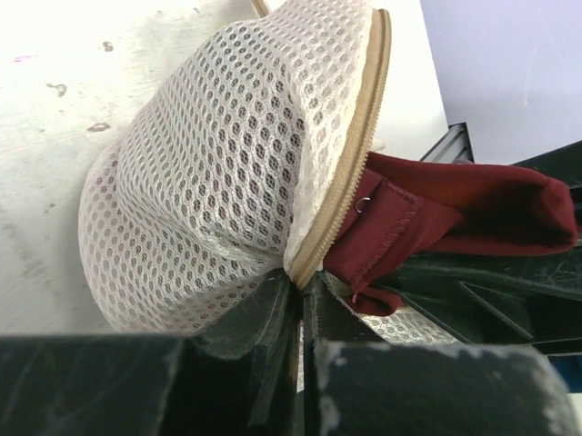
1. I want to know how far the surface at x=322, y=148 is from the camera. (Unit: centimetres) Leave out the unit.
10.9
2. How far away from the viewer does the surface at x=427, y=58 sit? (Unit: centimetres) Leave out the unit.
55.1
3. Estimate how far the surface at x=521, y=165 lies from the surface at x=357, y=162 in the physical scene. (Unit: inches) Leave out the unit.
2.7
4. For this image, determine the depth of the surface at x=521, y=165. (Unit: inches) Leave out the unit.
5.3
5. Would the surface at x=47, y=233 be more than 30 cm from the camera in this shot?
No
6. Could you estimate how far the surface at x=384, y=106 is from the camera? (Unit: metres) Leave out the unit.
0.443
